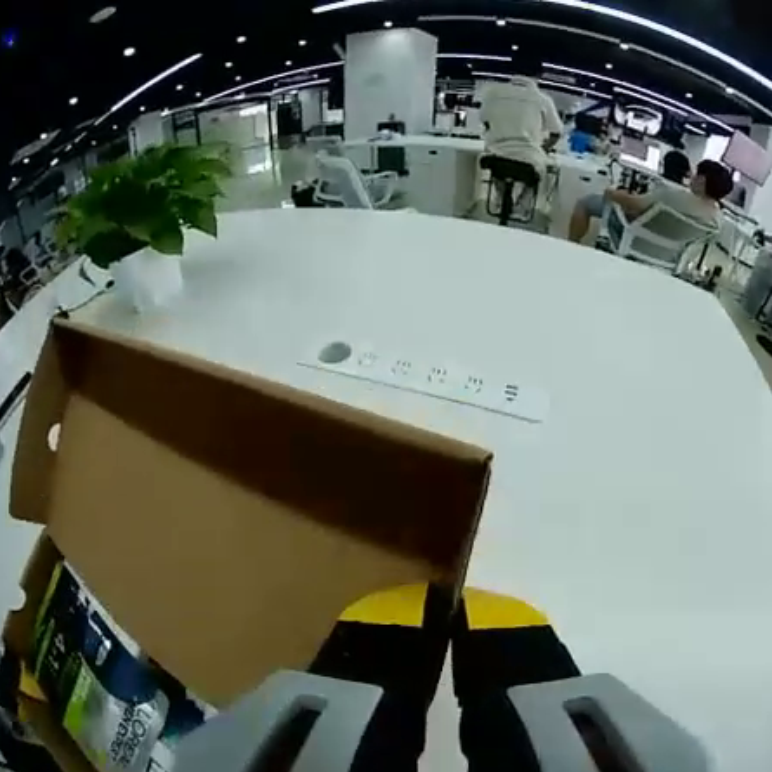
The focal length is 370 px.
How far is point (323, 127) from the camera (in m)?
4.03
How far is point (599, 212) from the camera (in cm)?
204.1
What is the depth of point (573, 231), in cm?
231.7
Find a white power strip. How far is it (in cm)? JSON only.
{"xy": [427, 377], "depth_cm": 40.9}
